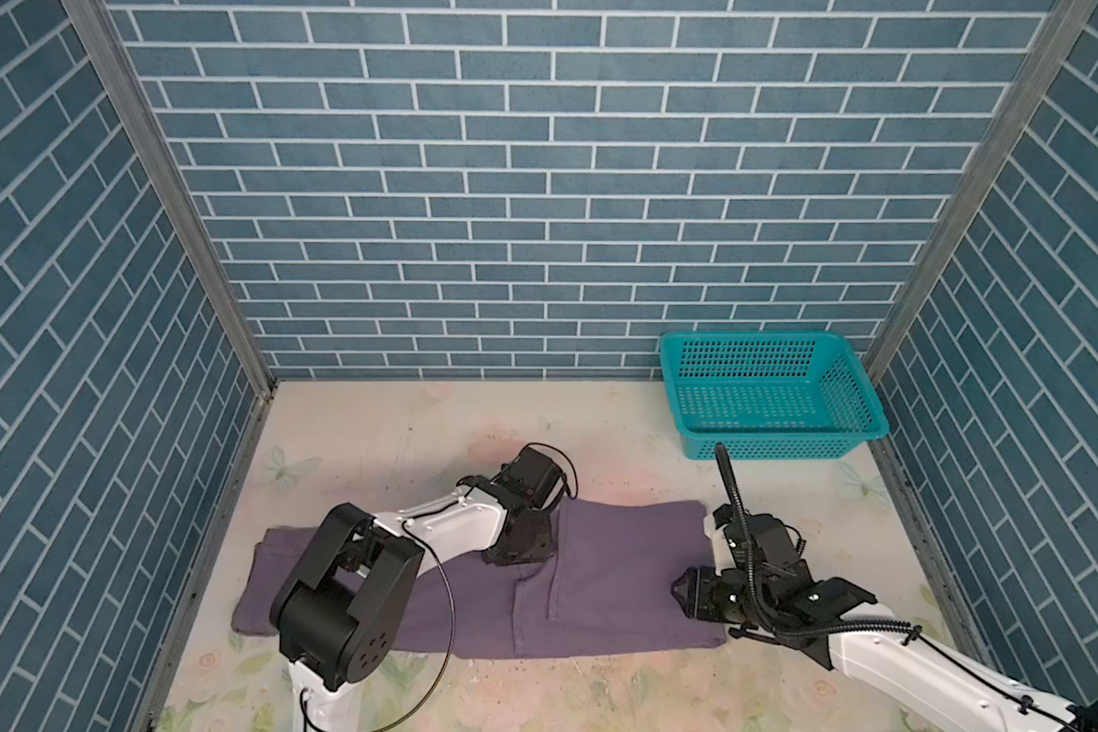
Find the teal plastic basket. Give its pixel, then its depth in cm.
(789, 394), 122.5 cm
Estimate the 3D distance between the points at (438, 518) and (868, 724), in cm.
65.3
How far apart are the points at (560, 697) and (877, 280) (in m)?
0.866
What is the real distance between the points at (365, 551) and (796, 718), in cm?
63.2
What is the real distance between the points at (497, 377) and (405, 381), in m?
0.186
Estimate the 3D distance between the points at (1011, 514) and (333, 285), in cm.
111.6
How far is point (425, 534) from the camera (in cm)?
58.3
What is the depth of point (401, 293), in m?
1.107
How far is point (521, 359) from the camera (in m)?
1.237
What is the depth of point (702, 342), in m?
1.189
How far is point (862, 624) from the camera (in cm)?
58.0
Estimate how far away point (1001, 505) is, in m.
0.912
